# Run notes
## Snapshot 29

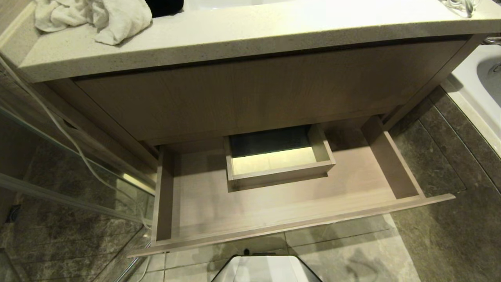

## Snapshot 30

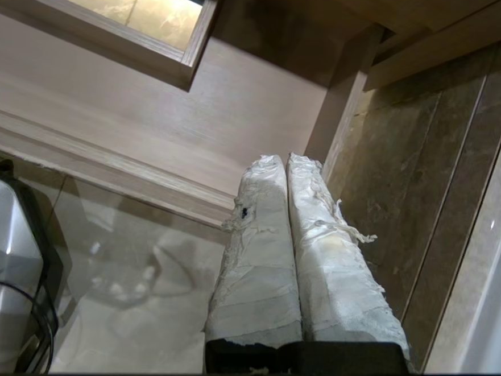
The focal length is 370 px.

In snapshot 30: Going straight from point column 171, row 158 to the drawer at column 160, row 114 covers eight centimetres.
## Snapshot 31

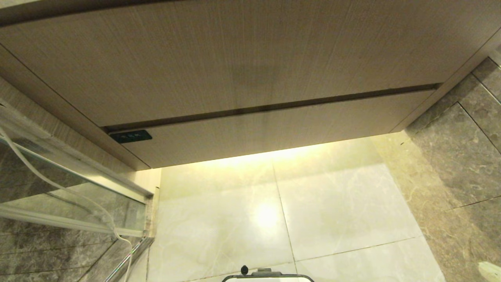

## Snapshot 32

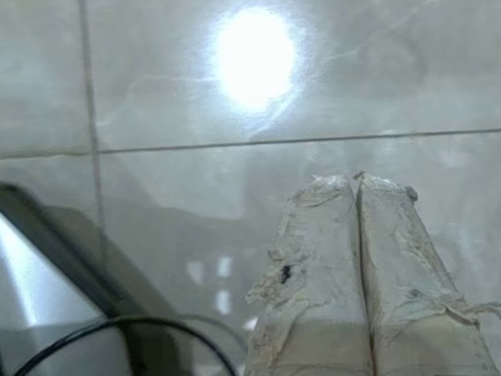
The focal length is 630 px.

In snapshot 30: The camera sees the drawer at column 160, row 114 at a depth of sixty-three centimetres.
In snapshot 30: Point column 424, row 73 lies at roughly sixty centimetres from the camera.
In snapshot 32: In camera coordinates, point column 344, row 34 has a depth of sixty-four centimetres.
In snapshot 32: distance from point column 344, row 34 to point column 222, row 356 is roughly thirty-six centimetres
